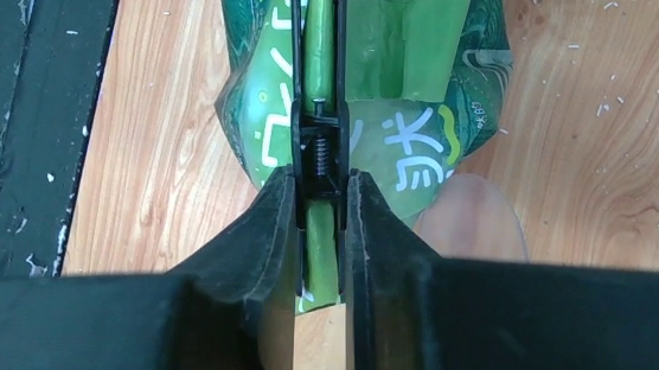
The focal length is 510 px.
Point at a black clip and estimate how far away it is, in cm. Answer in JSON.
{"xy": [319, 127], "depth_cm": 14.4}
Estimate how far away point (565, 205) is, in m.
0.305
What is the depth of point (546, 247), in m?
0.307
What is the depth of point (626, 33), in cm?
30.0
